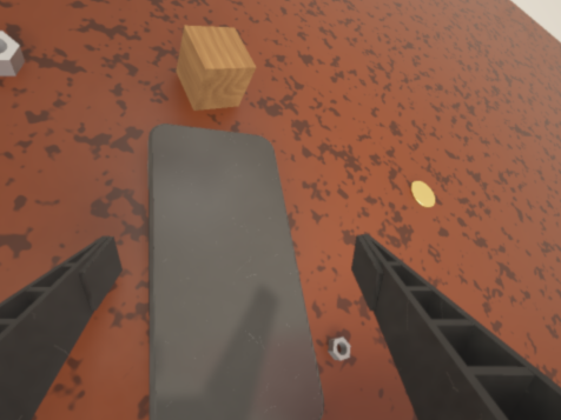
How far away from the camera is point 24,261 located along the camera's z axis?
111mm

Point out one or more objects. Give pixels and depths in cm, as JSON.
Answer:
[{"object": "coin", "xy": [422, 194], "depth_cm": 24.3}, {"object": "phone", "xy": [224, 284], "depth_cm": 13.7}, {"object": "nut", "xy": [343, 348], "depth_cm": 15.8}, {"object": "block", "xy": [213, 67], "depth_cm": 15.8}]

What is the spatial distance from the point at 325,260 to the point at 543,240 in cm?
23.9

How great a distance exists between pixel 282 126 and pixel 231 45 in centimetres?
6.1

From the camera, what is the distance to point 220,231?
147 millimetres

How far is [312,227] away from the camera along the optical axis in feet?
0.606

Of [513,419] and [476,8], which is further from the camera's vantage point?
[476,8]

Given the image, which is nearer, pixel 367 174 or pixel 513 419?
pixel 513 419

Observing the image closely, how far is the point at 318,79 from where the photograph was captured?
25.2cm

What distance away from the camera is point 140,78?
174 mm

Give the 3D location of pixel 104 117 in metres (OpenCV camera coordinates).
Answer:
(-0.096, -0.051, 0.153)

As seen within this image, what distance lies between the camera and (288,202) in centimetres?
18.4

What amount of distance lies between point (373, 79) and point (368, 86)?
0.048ft

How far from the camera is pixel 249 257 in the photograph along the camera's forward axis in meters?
0.149

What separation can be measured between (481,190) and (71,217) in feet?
1.039

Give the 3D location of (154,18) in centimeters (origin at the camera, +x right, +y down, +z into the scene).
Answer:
(-8.8, -13.4, 20.0)

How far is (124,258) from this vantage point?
129 millimetres
